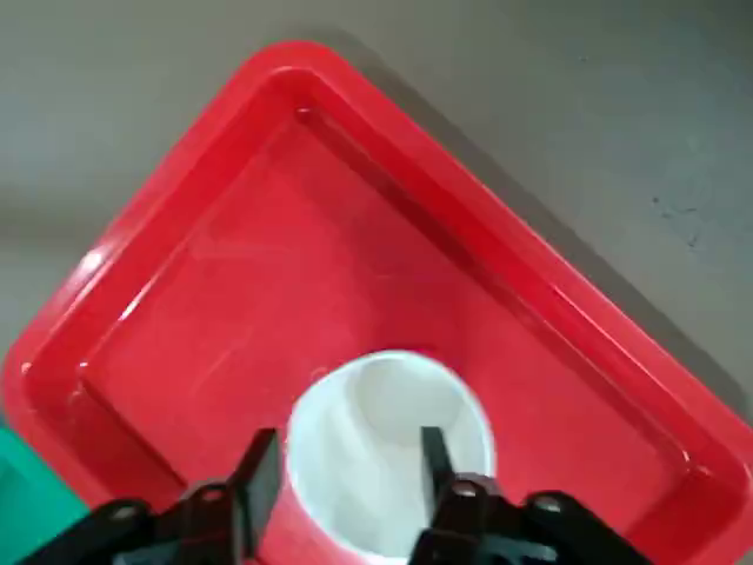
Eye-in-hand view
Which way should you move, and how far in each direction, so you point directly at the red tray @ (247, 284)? 6.6 centimetres to the left, 4.2 centimetres up
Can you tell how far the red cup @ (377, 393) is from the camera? About 21.1 centimetres
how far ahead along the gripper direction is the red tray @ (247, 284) About 10.9 centimetres
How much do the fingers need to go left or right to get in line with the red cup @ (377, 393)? 0.8 centimetres to the right
